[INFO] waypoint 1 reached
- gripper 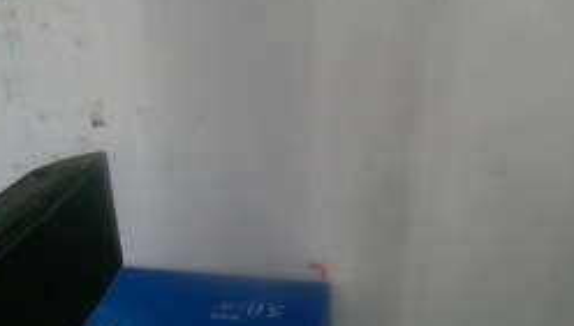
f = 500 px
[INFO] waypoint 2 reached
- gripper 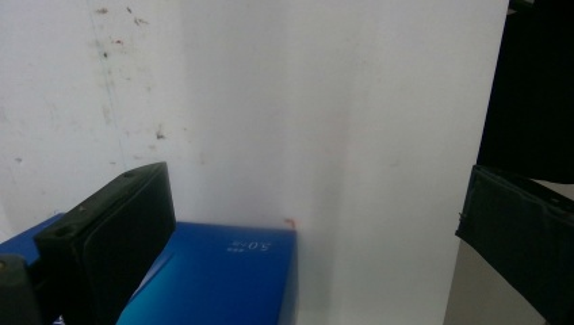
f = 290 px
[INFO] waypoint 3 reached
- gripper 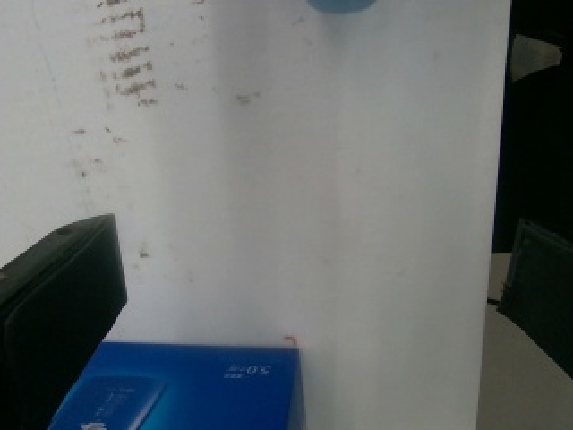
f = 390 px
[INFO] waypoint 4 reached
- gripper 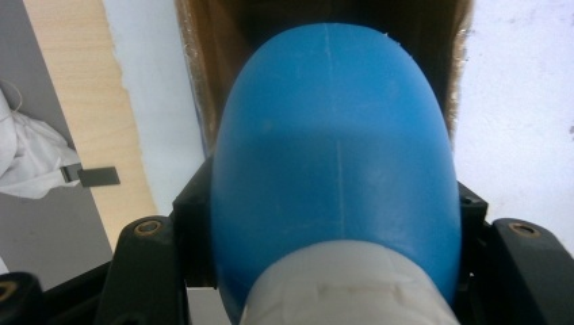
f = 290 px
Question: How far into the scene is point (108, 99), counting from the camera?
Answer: Around 29 cm.

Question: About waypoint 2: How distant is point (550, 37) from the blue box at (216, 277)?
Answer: Roughly 40 cm in a straight line.

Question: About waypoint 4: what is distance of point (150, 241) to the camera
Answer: Estimated at 7 cm.

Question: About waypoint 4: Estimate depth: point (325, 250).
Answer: Around 6 cm.

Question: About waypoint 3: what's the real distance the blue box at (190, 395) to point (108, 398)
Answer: They're about 6 cm apart.

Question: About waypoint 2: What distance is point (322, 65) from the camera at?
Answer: Somewhere near 22 cm.

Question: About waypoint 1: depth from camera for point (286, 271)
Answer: I'd estimate 27 cm.

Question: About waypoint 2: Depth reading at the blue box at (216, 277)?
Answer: About 21 cm.

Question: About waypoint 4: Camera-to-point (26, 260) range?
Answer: About 120 cm from the camera.

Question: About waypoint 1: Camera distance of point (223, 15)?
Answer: I'd estimate 23 cm.

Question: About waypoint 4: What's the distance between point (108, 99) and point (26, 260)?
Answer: Roughly 136 cm.

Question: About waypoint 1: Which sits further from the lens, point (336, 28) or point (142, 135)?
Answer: It would be point (142, 135).

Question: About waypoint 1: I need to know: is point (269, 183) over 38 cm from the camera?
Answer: No

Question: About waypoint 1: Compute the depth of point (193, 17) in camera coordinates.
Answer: The camera is 23 cm from point (193, 17).

